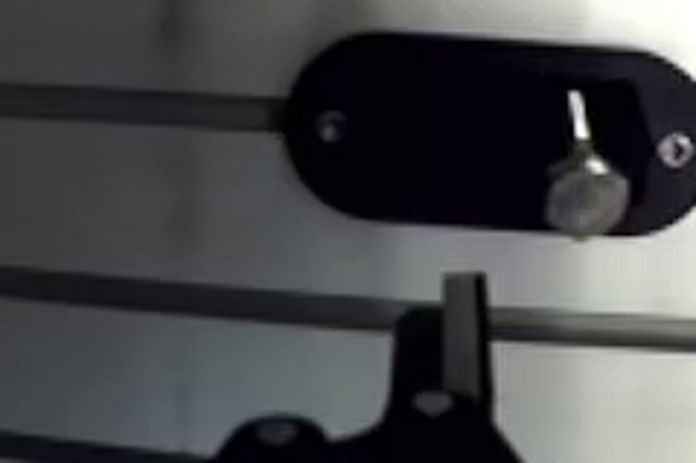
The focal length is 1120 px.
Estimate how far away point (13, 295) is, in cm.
28.9
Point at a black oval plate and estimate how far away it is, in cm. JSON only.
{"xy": [380, 126], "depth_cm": 26.1}
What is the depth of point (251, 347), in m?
0.29
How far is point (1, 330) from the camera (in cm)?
28.8
